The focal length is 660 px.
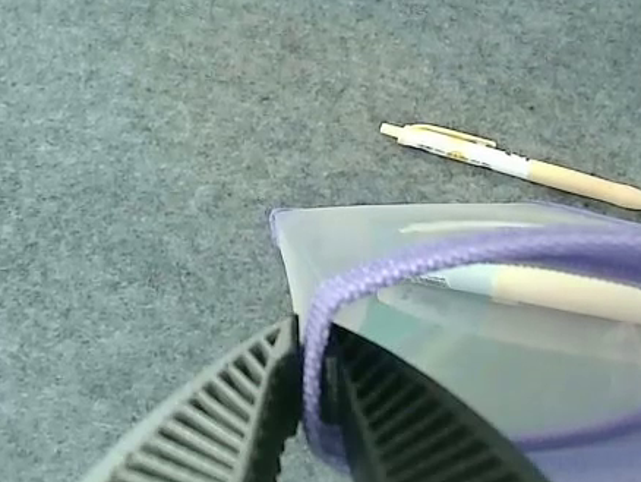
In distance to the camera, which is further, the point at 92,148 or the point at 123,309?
the point at 92,148

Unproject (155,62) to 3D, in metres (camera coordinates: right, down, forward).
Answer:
(-0.086, -0.094, 0.351)

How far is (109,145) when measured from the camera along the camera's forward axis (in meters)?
0.33

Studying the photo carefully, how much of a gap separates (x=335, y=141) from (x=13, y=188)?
0.15m

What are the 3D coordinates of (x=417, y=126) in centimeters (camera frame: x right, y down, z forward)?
(5.0, -5.9, 33.7)

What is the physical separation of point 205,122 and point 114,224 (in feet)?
0.23

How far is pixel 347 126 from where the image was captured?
1.111 ft

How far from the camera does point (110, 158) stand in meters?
0.33

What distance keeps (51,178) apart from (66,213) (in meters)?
0.02

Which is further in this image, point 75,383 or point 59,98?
point 59,98

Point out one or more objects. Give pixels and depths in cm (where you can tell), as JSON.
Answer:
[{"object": "pouch", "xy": [548, 383]}, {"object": "yellow pen", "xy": [518, 163], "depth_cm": 32.5}]

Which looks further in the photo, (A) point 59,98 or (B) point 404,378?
(A) point 59,98

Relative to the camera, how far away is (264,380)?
11.3 cm

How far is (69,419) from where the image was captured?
0.28 meters

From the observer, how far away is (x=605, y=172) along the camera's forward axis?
13.08 inches

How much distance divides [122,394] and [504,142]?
0.22 meters

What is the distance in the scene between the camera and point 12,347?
0.29 m

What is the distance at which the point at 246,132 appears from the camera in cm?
33.6
